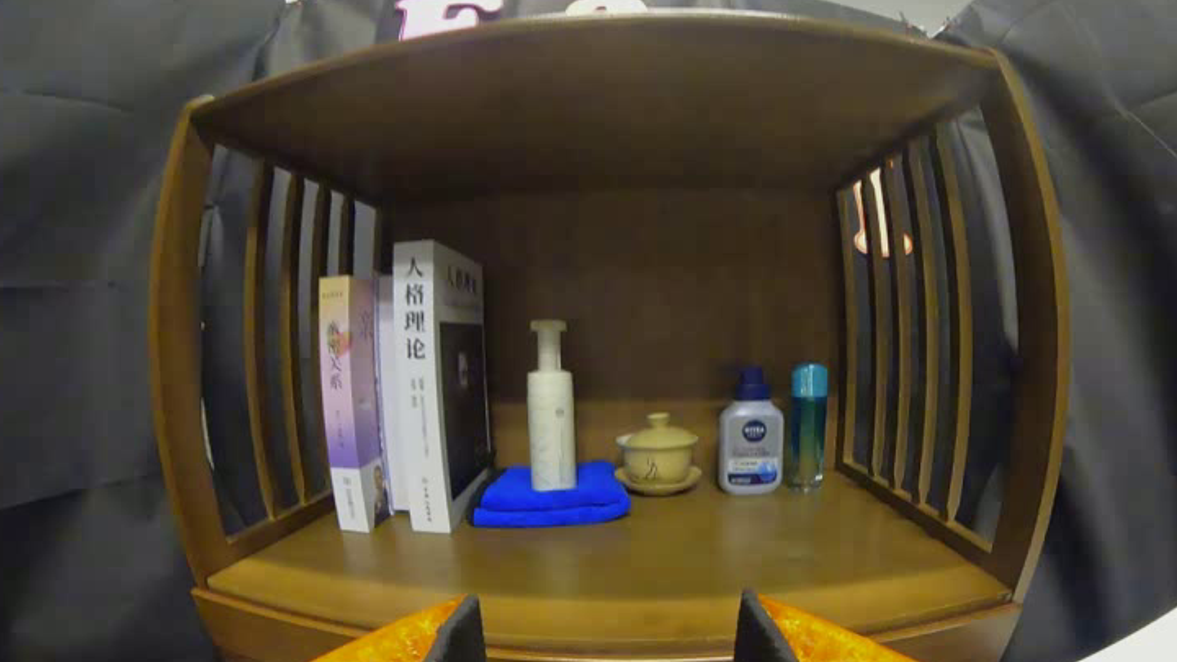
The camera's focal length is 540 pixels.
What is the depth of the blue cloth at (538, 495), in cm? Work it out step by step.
Physical size ≈ 12.2 cm
Edges: (479, 500), (625, 490)
Size in the image = sqrt((625 - 479)^2 + (500 - 490)^2) = 146 px
Distance = focal length * physical size / size in the image = 540 * 12.2 / 146 = 45.1 cm
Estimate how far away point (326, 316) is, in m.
0.377
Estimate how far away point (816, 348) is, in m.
0.570
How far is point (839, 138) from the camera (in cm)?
37.7
